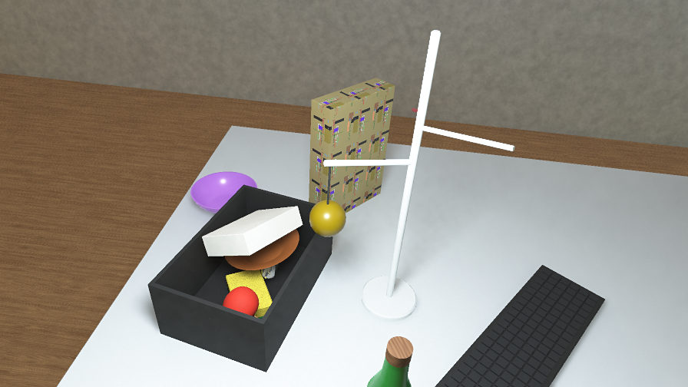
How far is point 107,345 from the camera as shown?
76.6 cm

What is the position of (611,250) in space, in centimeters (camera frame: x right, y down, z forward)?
(60.4, 12.9, 104.7)

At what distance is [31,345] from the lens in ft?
5.595

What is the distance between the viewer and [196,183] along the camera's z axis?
1.080 meters

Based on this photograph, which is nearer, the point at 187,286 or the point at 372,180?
the point at 187,286

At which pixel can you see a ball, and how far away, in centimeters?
(327, 218), 68.6 centimeters

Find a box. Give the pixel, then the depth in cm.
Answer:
(252, 232), 75.9 cm

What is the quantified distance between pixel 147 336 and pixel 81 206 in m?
1.885

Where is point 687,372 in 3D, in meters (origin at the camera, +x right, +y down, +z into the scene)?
(0.591, 0.307, 0.798)

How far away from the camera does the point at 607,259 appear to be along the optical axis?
1023 mm

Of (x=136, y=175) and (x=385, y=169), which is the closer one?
(x=385, y=169)

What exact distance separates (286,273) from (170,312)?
244 mm

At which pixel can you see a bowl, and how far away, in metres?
(218,189), 1.119 metres

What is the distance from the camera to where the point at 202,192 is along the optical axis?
1.090 metres

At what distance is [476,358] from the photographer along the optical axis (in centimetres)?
77.2

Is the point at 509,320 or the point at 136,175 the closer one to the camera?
the point at 509,320

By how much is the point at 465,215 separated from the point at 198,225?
622mm

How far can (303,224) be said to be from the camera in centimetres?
95.0

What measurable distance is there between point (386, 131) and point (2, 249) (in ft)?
6.459

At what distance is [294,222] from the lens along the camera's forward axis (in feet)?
2.772
